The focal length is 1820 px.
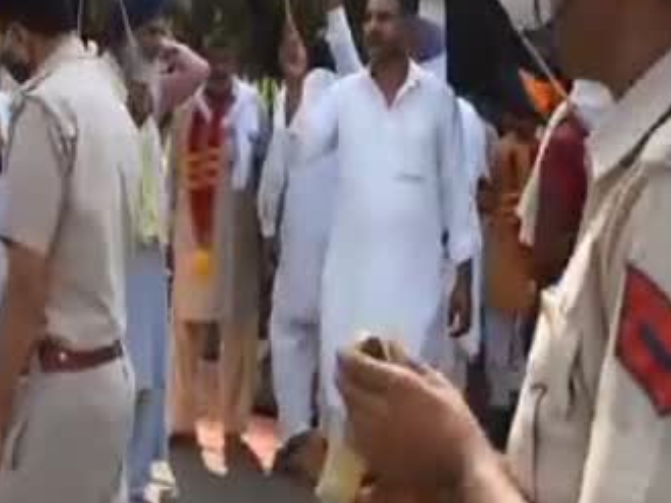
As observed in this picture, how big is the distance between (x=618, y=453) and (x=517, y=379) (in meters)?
7.01

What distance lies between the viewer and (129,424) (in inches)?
161

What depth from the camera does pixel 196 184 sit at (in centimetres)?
803

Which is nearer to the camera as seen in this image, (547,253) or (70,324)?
(547,253)

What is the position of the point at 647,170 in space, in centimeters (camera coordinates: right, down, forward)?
(24, -6, 140)

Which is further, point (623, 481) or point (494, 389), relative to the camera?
point (494, 389)

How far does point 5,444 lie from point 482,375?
15.0 feet

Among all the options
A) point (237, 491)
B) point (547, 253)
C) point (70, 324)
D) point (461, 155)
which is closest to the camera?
point (547, 253)

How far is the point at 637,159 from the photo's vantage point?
1432 mm

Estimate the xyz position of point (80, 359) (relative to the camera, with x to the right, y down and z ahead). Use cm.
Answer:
(-55, 23, 392)

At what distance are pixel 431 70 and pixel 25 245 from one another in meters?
3.35

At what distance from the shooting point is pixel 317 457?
210 centimetres

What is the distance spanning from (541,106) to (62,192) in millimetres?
3592

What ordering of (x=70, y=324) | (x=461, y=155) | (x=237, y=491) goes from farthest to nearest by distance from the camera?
(x=237, y=491), (x=461, y=155), (x=70, y=324)

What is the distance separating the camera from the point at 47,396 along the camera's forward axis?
152 inches

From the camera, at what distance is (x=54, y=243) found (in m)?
3.91

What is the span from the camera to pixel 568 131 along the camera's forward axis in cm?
292

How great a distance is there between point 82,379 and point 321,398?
295 centimetres

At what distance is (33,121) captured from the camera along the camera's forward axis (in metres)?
3.91

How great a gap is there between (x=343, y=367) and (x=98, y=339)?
2389 millimetres

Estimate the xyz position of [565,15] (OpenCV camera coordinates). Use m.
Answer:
(0.19, -0.20, 1.52)

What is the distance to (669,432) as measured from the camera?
1340 mm

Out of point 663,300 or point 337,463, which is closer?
point 663,300
